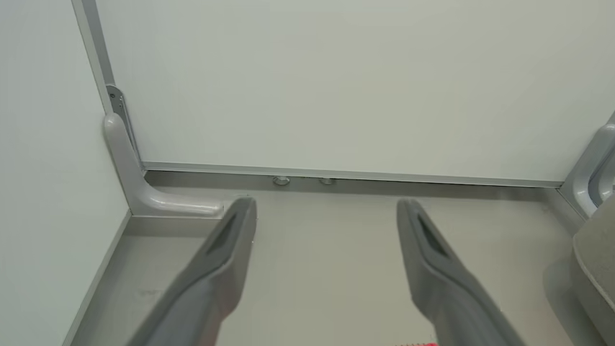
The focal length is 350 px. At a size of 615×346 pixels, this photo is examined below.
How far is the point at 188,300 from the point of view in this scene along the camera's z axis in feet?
0.23

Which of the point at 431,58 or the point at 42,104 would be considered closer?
the point at 42,104

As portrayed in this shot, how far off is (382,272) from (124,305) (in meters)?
0.44

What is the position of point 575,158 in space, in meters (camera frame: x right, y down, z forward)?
(0.603, -0.033, 0.757)

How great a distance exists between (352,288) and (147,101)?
1.605 ft

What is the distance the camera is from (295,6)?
1.782 ft

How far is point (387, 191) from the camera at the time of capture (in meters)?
0.83

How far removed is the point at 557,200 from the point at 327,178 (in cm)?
56.9

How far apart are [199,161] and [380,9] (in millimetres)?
434

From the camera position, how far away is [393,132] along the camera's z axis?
693mm

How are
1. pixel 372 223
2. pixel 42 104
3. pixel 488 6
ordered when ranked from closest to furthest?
pixel 42 104 < pixel 488 6 < pixel 372 223

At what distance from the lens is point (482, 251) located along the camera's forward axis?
705 mm

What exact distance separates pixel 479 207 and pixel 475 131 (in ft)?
0.70

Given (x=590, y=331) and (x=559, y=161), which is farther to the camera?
(x=559, y=161)

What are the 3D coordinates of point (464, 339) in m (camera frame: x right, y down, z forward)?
(0.030, 0.032, 0.064)

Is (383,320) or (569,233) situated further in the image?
(569,233)

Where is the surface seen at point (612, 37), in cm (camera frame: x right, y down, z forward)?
(54.0, -24.0, 59.4)

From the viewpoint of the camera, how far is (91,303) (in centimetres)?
54.9

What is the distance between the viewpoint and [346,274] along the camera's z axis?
0.64m

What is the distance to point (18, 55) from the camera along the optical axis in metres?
0.33

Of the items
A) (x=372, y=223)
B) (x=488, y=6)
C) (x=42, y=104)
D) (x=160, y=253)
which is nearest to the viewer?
(x=42, y=104)

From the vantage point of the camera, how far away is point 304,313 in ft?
1.86

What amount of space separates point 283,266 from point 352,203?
23.4cm
